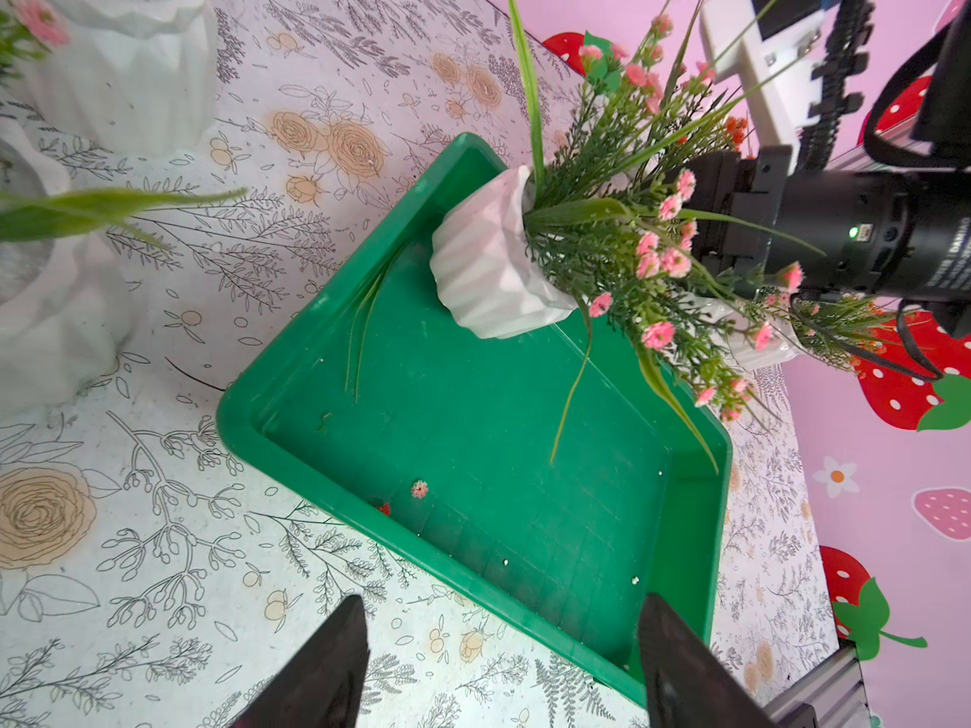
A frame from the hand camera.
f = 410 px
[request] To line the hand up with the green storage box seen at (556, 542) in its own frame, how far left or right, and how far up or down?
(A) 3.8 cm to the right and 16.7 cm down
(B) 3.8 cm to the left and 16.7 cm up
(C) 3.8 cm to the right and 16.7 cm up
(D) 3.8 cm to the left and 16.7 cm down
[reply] (A) 3.8 cm to the right and 16.7 cm down
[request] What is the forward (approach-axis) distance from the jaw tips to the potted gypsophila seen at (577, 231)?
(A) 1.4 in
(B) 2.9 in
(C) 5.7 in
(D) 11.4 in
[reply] (C) 5.7 in
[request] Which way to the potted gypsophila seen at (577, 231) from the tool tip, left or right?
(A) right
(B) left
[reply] (A) right
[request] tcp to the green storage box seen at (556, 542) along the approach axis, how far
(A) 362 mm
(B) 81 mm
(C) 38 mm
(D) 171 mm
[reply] (D) 171 mm
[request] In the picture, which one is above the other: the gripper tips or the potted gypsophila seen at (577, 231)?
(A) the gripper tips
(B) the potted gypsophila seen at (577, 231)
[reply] (B) the potted gypsophila seen at (577, 231)
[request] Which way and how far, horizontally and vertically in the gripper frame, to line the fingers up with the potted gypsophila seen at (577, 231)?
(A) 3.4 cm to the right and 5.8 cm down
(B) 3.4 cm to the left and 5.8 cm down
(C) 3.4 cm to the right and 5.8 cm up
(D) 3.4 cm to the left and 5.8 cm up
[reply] (C) 3.4 cm to the right and 5.8 cm up
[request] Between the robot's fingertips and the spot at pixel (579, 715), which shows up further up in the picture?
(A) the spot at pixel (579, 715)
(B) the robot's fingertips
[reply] (B) the robot's fingertips
